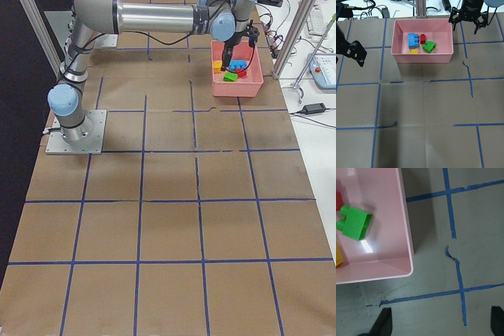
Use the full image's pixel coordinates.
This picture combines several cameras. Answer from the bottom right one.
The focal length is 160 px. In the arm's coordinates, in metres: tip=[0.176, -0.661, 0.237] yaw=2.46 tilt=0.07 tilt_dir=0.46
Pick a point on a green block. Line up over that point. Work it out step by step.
Green block: pixel (356, 223)
Where the gripper would land: (436, 260)
Gap right in the picture ≈ -0.170 m
Gap up in the picture ≈ 0.092 m
Picture right, in the arm's axes = (cos(yaw), sin(yaw)) = (cos(2.46), sin(2.46)) = (-0.777, 0.630)
Picture up, in the arm's axes = (-sin(yaw), cos(yaw)) = (-0.630, -0.777)
Move = gap right · picture right + gap up · picture up = -0.170 · (-0.777, 0.630) + 0.092 · (-0.630, -0.777) = (0.074, -0.179) m
Goal = tip + move = (0.176, -0.661) + (0.074, -0.179) = (0.250, -0.840) m
Length of the move = √(0.074² + (-0.179)²) = 0.194 m
Lined up already (within 0.02 m)? 0.194 ≥ 0.02, so no
